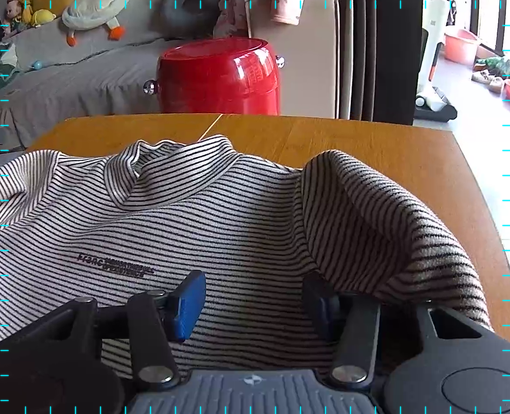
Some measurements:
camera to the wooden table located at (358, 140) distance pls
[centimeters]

Around 30.1 cm

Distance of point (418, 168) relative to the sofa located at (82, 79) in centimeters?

Around 116.1 cm

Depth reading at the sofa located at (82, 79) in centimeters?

Around 101.2 cm

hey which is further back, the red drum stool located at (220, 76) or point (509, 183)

Point (509, 183)

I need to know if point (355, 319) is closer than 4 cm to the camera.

No

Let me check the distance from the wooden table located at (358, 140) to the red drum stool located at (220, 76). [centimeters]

Around 33.9 cm

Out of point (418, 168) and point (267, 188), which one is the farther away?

Point (418, 168)

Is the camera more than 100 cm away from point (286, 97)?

No

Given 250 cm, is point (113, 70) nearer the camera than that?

Yes

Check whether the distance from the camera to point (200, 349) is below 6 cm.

No

